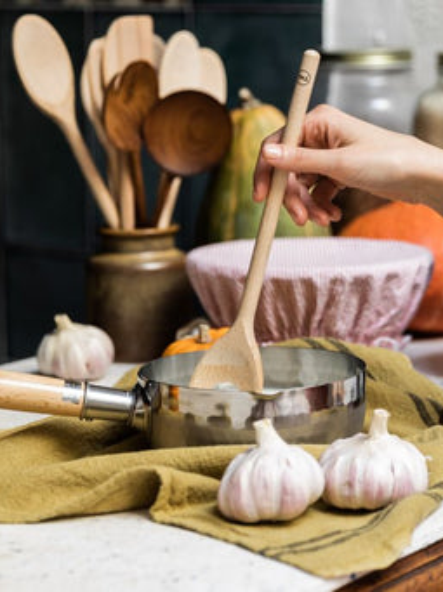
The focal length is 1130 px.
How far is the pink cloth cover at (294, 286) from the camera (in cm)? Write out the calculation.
Opposite edges: (185, 269), (429, 280)
Actual size parallel to the image plane ≈ 25.0 cm
Size in pixels = √((429 - 185)² + (280 - 269)²) = 244 px
Depth = focal length × actual size / size in pixels = 1130 × 25.0 / 244 = 115.8 cm
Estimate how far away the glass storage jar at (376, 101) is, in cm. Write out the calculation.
Opposite edges: (357, 50), (380, 207)
Actual size parallel to the image plane ≈ 21.4 cm
Size in pixels = √((380 - 357)² + (207 - 50)²) = 159 px
Depth = focal length × actual size / size in pixels = 1130 × 21.4 / 159 = 152.1 cm
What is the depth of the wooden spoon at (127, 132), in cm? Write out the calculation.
Opposite edges: (151, 63), (137, 225)
Actual size parallel to the image plane ≈ 17.0 cm
Size in pixels = √((151 - 137)² + (225 - 63)²) = 163 px
Depth = focal length × actual size / size in pixels = 1130 × 17.0 / 163 = 117.9 cm
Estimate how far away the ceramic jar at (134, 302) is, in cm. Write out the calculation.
Opposite edges: (141, 228), (141, 361)
Actual size parallel to the image plane ≈ 14.4 cm
Size in pixels = 361 - 228 = 133 px
Depth = focal length × actual size / size in pixels = 1130 × 14.4 / 133 = 122.3 cm
